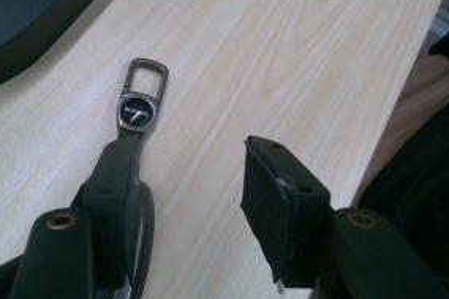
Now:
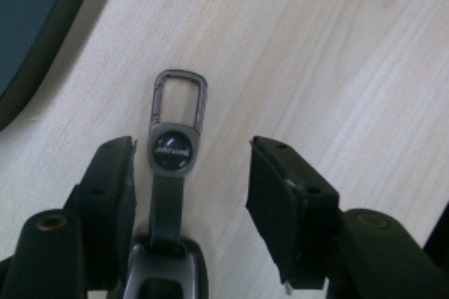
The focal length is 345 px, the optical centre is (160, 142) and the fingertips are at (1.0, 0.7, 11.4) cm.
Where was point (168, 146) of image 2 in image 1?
[134, 107]
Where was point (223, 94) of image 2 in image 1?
[180, 84]
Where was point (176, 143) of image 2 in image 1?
[140, 107]
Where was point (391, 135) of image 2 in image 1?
[307, 134]
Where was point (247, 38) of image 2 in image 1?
[200, 50]
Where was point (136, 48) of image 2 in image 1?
[119, 43]
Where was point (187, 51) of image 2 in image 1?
[156, 51]
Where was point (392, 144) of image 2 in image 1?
[308, 142]
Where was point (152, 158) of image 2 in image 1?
[119, 115]
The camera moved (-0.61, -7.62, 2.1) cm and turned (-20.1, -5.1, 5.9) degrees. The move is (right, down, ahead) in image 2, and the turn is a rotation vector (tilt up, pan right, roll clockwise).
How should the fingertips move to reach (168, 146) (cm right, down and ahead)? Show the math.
Same point in image 1: (134, 107)
Lens distortion: small
Corrected for the turn = (134, 107) rotated by (20.1, 5.1, -5.9) degrees = (153, -23)
Shift in y = -23 − 146 = -169 px
Pixels from centre = -23 − 142 = -165 px
Depth = (focal length × move down − pixels from centre × move ahead) / shift = (345 × (-7.62) − (-165) × 2.1) / (-169) = (-2628.9 − (-346.5)) / (-169) = -2282.4 / (-169) = 13.5 cm
Right of the camera = (x − centre x) × depth / focal length = (168 − 160) × 13.5 / 345 = 0.3 cm
Down from the camera = (y − centre y) × depth / focal length = (146 − 142) × 13.5 / 345 = 0.2 cm
Offset = (right, down, depth) − fingertips = (0.3, 0.2, 13.5) − (1.0, 0.7, 11.4) = (-0.7, -0.5, 2.1) cm
Is that point where the fingertips would close? no
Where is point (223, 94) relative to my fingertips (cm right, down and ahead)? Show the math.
Same point in image 1: (180, 84)
Lens distortion: small
Corrected for the turn = (180, 84) rotated by (20.1, 5.1, -5.9) degrees = (202, -59)
Shift in y = -59 − 94 = -153 px
Pixels from centre = -59 − 142 = -201 px
Depth = (focal length × move down − pixels from centre × move ahead) / shift = (345 × (-7.62) − (-201) × 2.1) / (-153) = (-2628.9 − (-422.1)) / (-153) = -2206.8 / (-153) = 14.4 cm
Right of the camera = (x − centre x) × depth / focal length = (223 − 160) × 14.4 / 345 = 2.6 cm
Down from the camera = (y − centre y) × depth / focal length = (94 − 142) × 14.4 / 345 = -2.0 cm
Offset = (right, down, depth) − fingertips = (2.6, -2.0, 14.4) − (1.0, 0.7, 11.4) = (1.6, -2.7, 3.0) cm
Is that point where the fingertips would close? no
